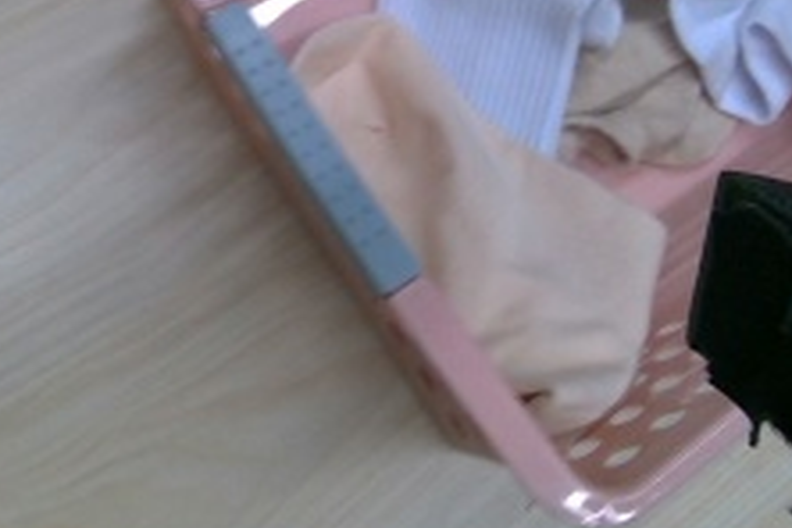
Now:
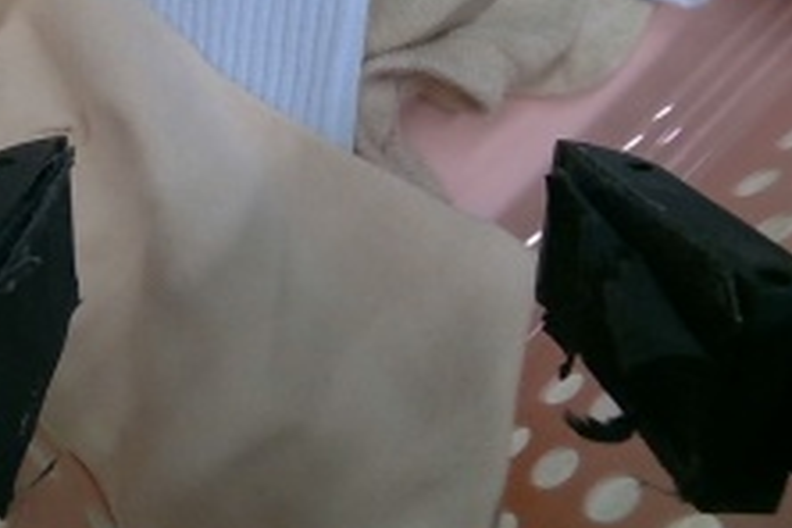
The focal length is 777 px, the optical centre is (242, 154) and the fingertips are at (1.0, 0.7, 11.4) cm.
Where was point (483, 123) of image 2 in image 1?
[626, 171]
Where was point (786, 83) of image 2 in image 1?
out of view
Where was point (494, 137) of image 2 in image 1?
[631, 183]
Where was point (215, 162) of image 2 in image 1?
[478, 153]
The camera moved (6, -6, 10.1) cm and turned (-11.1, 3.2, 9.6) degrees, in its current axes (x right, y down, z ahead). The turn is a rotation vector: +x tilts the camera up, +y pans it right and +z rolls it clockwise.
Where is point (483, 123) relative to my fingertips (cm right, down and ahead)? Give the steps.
In image 1: (626, 171)
Lens distortion: small
With the camera's turn undone = (626, 171) rotated by (11.1, -3.2, -9.6) degrees = (566, -40)
Disparity in y = -40 − 123 = -163 px
Pixels from centre = -40 − 154 = -194 px
Depth = (focal length × move down − pixels from centre × move ahead) ÷ disparity = (777 × (-6) − (-194) × 10.1) ÷ (-163) = (-4662 − (-1959.4)) ÷ (-163) = -2702.6 ÷ (-163) = 16.6 cm
Right of the camera = (x − centre x) × depth ÷ focal length = (483 − 242) × 16.6 ÷ 777 = 5.1 cm
Down from the camera = (y − centre y) × depth ÷ focal length = (123 − 154) × 16.6 ÷ 777 = -0.7 cm
Offset = (right, down, depth) − fingertips = (5.1, -0.7, 16.6) − (1.0, 0.7, 11.4) = (4.1, -1.4, 5.2) cm
Would the fingertips close on that exact spot? no
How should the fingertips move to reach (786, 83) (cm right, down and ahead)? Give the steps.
In image 1: out of view, so can't triangulate
Estimated depth ≈ 18.3 cm
Right of the camera = (x − centre x) × depth ÷ focal length = (786 − 242) × 18.3 ÷ 777 = 12.8 cm
Down from the camera = (y − centre y) × depth ÷ focal length = (83 − 154) × 18.3 ÷ 777 = -1.7 cm
Offset = (right, down, depth) − fingertips = (12.8, -1.7, 18.3) − (1.0, 0.7, 11.4) = (11.8, -2.4, 6.9) cm
Would the fingertips close on that exact spot? no
